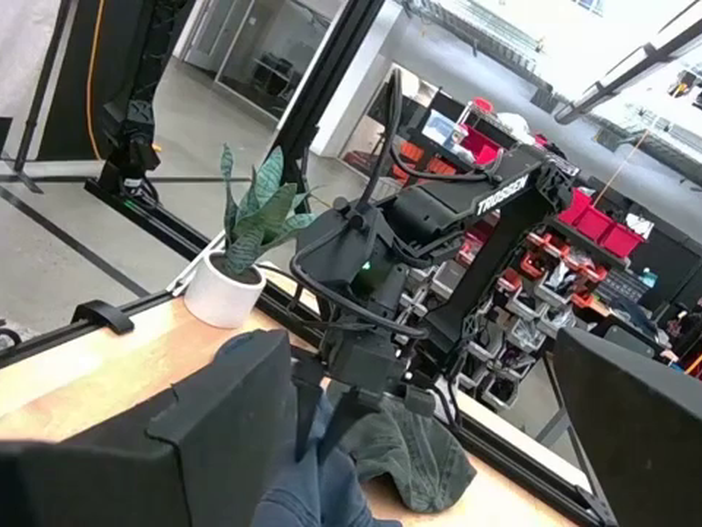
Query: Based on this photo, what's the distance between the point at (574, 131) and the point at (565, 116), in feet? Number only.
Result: 0.6
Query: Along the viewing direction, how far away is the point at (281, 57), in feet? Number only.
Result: 16.3
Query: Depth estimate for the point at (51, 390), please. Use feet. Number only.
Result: 1.5
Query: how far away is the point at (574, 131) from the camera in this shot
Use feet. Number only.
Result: 15.3
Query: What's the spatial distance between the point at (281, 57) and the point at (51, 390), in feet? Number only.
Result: 16.7
